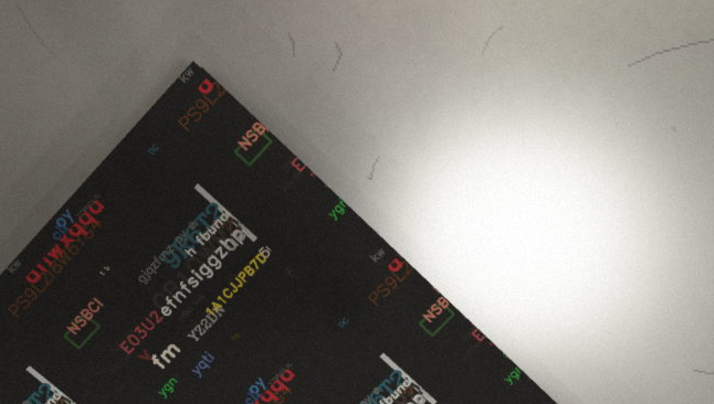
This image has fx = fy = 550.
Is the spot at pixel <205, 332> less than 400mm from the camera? Yes
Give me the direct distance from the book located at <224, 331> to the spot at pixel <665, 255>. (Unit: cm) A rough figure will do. Best guess: 17cm.
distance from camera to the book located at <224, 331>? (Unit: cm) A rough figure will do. Roughly 19cm.
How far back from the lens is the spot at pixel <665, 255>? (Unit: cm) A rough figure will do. About 21cm from the camera.
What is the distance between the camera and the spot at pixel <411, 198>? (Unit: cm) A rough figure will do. 20cm or so.
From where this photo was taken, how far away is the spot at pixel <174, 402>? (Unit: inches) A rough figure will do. I'd say 7in.
